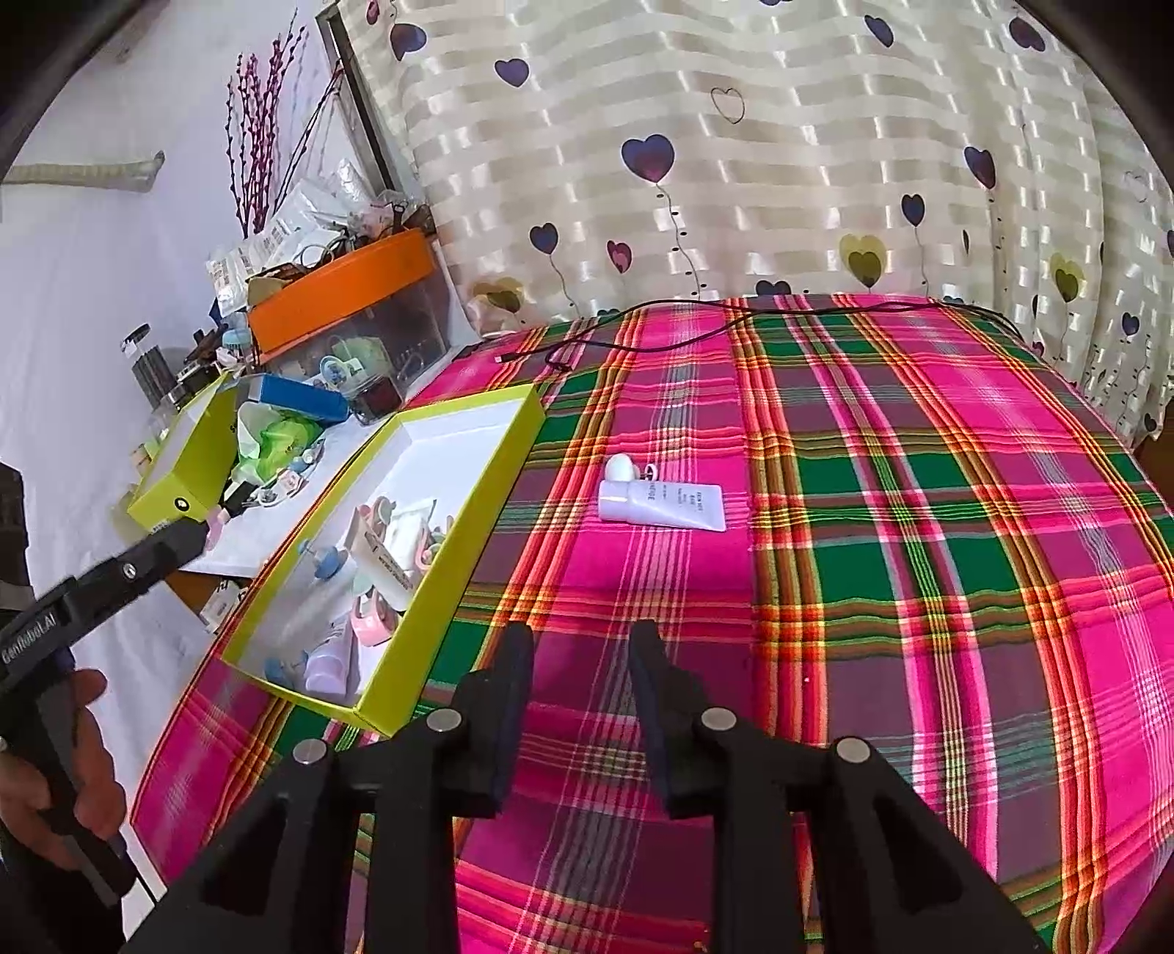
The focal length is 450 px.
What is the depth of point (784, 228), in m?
0.45
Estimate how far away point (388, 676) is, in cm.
18.2
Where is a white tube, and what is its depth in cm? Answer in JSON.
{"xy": [637, 501], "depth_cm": 23.8}
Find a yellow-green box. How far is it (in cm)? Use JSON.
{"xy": [279, 607], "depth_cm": 26.5}
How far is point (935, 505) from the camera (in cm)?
19.4
